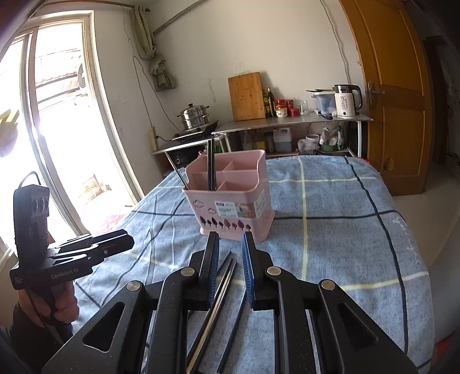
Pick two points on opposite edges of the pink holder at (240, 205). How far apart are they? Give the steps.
Physical span ≈ 17.5 cm
Edges: (221, 153), (234, 239)
Apparent span = sqrt((234 - 221)^2 + (239 - 153)^2) = 87 px
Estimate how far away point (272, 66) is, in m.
1.242
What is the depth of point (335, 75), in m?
1.080
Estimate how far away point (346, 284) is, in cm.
18.3
